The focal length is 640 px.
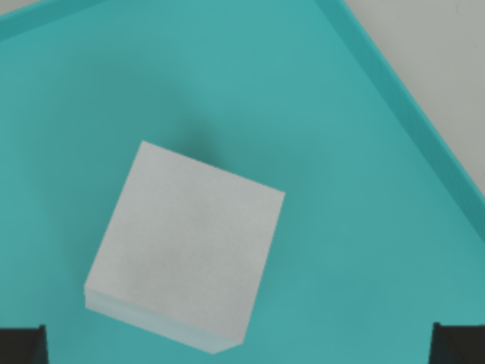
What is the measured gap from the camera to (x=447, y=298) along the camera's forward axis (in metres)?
0.27

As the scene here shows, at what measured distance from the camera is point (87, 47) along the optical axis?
0.27 metres

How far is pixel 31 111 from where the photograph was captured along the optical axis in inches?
9.89

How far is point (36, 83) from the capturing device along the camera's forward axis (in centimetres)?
25.6

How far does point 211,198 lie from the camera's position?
8.04 inches

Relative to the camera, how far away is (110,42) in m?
0.27

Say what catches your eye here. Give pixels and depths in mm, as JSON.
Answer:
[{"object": "tray", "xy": [342, 284], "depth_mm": 258}, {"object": "cube", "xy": [184, 250], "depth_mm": 197}]
